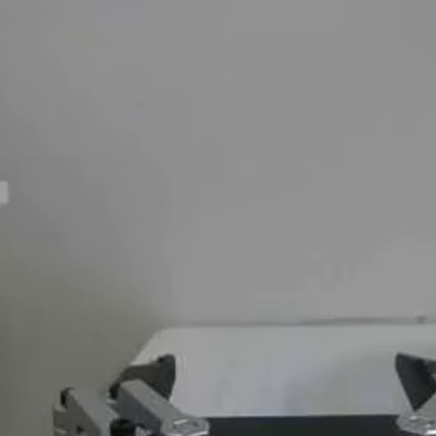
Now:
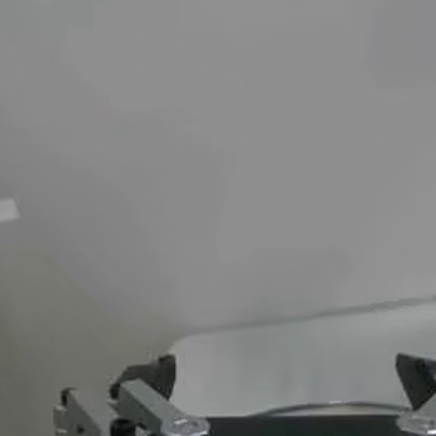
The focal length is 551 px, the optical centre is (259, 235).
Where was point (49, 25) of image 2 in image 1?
[60, 0]
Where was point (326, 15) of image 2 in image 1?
[343, 25]
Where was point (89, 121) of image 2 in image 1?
[91, 102]
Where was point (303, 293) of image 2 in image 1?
[288, 299]
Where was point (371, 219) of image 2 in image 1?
[364, 235]
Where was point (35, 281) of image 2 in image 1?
[20, 257]
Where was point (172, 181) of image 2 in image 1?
[169, 173]
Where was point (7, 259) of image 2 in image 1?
out of view
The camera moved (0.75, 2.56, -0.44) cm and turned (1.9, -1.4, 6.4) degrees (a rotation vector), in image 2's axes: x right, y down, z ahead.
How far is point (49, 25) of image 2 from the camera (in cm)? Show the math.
Match in image 1: (60, 0)
Lens distortion: small
Without the rotation = (60, 0) rotated by (-1.9, 1.4, -6.4) degrees = (54, 45)
Shift in y = 45 - 25 = 20 px
Pixels from centre = 45 - 235 = -190 px
Depth = (focal length × move down - pixels from centre × move ahead) / shift = (551 × 2.56 - (-190) × (-0.44)) / 20 = (1410.56 - 83.6) / 20 = 1326.96 / 20 = 66.3 cm
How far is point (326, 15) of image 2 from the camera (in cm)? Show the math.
Match in image 1: (343, 25)
Lens distortion: small
Without the rotation = (343, 25) rotated by (-1.9, 1.4, -6.4) degrees = (333, 36)
Shift in y = 36 - 15 = 21 px
Pixels from centre = 36 - 235 = -199 px
Depth = (focal length × move down - pixels from centre × move ahead) / shift = (551 × 2.56 - (-199) × (-0.44)) / 21 = (1410.56 - 87.56) / 21 = 1323 / 21 = 63.0 cm
